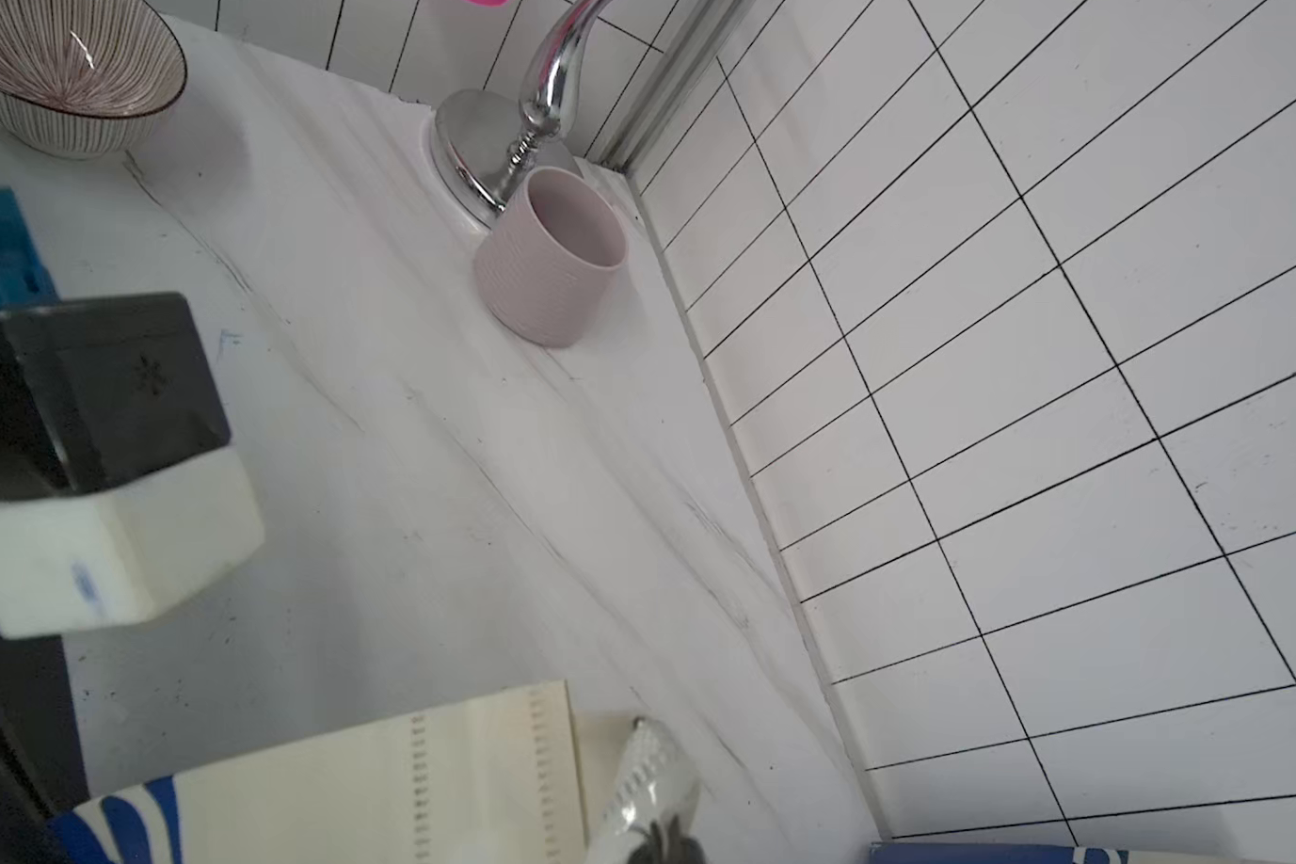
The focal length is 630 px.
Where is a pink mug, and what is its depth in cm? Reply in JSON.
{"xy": [552, 251], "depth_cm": 45.0}
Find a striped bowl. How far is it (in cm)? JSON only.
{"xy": [44, 43], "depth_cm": 35.0}
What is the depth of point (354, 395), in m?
0.403
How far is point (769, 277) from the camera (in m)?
0.618
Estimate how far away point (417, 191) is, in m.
0.505
